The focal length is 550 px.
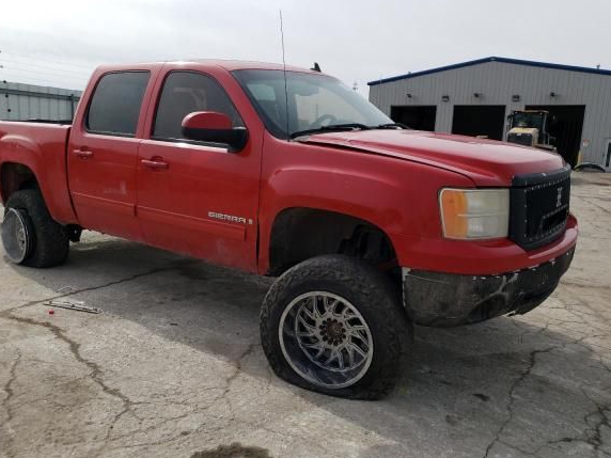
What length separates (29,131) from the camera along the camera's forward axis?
5015mm

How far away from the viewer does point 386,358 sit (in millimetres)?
2931

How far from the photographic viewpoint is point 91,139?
4.48m

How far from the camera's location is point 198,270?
5.59 m

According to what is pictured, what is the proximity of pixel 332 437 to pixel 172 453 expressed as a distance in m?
0.77

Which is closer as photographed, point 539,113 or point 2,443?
point 2,443

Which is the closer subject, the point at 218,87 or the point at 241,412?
the point at 241,412

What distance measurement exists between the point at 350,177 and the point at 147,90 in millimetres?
2092

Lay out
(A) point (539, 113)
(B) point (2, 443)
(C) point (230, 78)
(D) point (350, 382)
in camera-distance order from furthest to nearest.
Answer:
(A) point (539, 113), (C) point (230, 78), (D) point (350, 382), (B) point (2, 443)

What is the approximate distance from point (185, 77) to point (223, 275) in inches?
84.3

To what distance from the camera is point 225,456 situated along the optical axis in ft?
8.23

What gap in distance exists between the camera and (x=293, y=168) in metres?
3.23

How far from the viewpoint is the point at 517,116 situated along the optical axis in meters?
23.9

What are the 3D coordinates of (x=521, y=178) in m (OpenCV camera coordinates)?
(1.13, -0.26, 2.89)

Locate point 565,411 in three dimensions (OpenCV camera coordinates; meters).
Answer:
(1.46, 1.02, 3.11)

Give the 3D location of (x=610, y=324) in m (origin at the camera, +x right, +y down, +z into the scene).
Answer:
(2.52, 0.79, 4.60)

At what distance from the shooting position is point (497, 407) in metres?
3.13

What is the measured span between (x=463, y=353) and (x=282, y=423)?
1.64 m

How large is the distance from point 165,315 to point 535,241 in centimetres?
273

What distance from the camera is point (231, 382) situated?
127 inches

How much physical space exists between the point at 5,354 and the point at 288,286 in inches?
73.6

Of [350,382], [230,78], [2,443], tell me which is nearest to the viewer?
[2,443]

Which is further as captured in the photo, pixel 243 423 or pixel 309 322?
pixel 309 322
